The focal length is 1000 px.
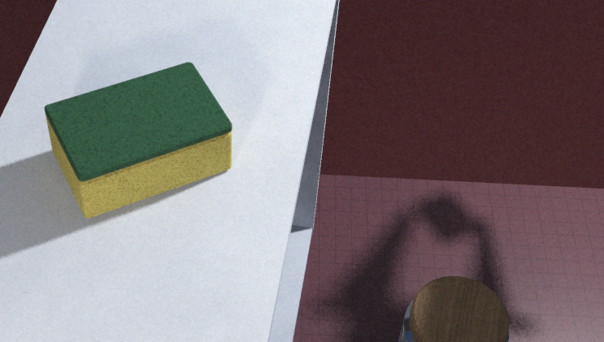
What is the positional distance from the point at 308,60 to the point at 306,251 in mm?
329

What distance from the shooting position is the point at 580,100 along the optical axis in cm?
203.9

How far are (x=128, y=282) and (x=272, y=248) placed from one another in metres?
0.082

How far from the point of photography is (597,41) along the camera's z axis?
2163 millimetres

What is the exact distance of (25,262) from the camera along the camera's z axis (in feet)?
1.809

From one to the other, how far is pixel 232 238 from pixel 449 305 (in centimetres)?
29.8

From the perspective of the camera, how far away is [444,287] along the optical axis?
2.704 ft

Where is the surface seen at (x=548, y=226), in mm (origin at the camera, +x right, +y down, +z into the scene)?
(250, 56, 1017)

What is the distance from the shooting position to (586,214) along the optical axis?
103.0cm

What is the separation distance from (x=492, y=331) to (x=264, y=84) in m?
0.294

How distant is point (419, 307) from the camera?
81.0 centimetres

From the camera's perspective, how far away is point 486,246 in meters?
0.995

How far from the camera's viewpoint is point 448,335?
79.4cm

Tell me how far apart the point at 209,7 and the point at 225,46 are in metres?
0.041

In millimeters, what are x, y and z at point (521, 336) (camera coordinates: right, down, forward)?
(204, 154, 929)

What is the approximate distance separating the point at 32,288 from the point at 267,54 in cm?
22.8

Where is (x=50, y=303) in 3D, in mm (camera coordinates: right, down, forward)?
(-133, 70, 536)

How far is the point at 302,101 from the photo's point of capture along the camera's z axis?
64.6 centimetres
